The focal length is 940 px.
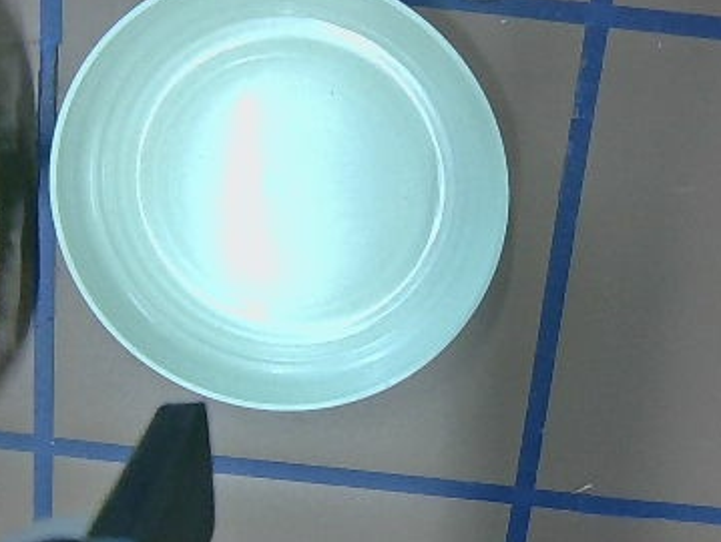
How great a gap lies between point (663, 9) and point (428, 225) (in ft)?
0.457

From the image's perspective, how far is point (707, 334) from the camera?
438 mm

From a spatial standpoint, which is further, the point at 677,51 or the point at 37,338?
the point at 37,338

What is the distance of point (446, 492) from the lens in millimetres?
477

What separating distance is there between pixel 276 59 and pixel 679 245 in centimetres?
20.1

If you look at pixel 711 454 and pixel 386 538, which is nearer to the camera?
pixel 711 454

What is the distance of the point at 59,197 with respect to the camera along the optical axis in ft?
1.355

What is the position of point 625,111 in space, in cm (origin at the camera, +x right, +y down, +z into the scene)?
(11.7, -7.1, 40.6)

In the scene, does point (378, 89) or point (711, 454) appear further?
point (711, 454)

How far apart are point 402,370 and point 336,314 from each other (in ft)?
0.133

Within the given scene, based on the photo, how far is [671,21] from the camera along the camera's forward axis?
0.391 meters

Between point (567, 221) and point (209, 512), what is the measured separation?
0.306 meters

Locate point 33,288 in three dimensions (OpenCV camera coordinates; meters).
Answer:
(-0.154, 0.007, 0.458)

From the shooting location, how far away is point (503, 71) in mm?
405

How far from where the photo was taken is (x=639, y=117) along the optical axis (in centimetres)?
40.6

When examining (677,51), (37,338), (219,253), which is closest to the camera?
(677,51)

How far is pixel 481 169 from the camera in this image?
40.2cm

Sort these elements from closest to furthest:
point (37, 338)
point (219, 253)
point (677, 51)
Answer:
1. point (677, 51)
2. point (219, 253)
3. point (37, 338)

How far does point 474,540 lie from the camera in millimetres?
485

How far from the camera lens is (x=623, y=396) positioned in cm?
45.2

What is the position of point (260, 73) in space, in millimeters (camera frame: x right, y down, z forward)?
(-44, -86, 406)

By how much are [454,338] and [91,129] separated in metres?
0.190

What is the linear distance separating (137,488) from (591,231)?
0.335 metres
